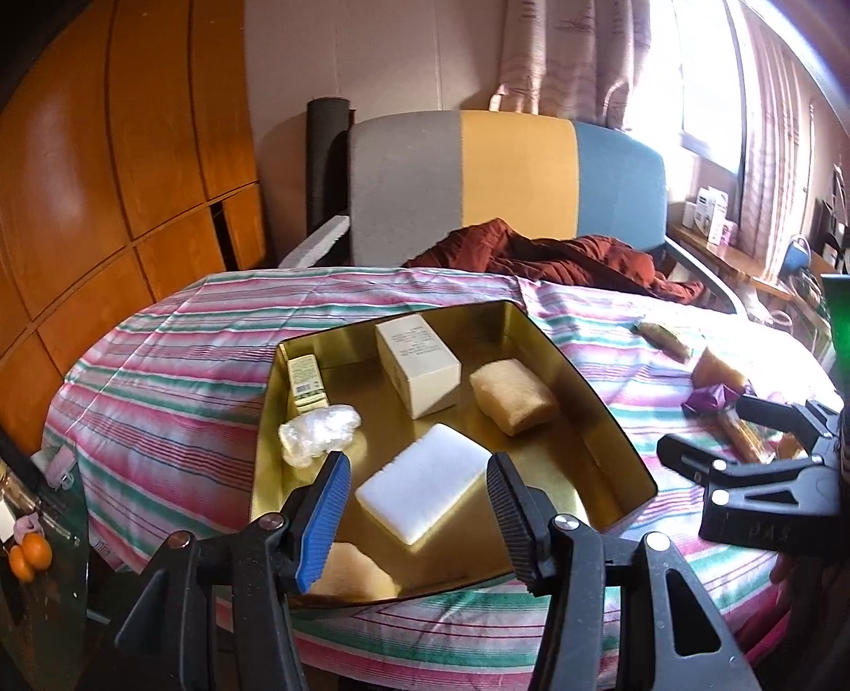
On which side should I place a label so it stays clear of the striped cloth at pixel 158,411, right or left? Right
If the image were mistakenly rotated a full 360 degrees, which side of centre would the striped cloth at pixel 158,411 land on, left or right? Left
